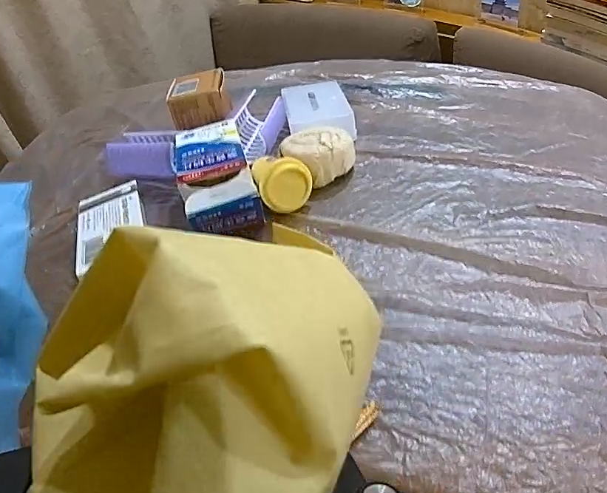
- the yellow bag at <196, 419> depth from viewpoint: 2.5 inches.
